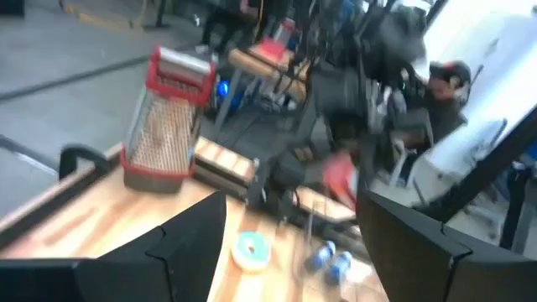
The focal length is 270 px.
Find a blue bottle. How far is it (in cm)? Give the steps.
Position in the image: (336, 273)
Opposite edges: (328, 283), (351, 255)
Apparent size = √((351 - 328)² + (283 - 255)²) = 36 px
True size ≈ 8.3 cm
Depth = focal length × true size / apparent size = 270 × 8.3 / 36 = 62.2 cm
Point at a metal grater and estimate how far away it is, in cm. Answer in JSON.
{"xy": [157, 158], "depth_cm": 55.8}
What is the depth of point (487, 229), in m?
3.322
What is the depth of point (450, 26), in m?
3.664
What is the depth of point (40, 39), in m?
2.682
